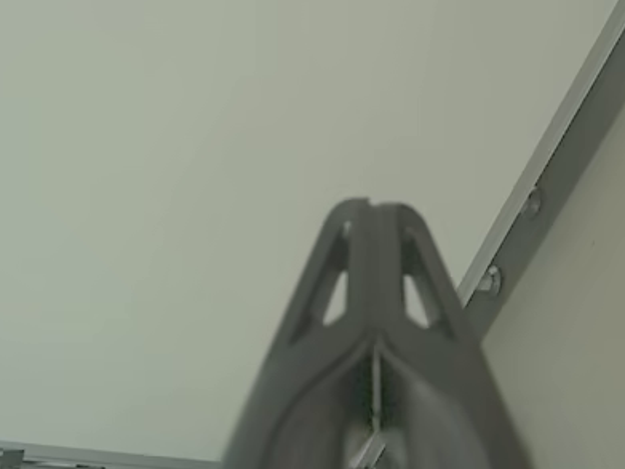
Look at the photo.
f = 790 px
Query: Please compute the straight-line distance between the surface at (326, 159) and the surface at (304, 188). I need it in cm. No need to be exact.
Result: 4 cm
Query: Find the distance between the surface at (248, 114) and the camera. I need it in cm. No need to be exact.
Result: 69 cm
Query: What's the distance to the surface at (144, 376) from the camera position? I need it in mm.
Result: 871 mm
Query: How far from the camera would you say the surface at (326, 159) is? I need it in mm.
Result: 726 mm
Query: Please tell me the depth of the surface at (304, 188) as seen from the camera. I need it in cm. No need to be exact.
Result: 74 cm
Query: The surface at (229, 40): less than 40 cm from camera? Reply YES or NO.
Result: NO
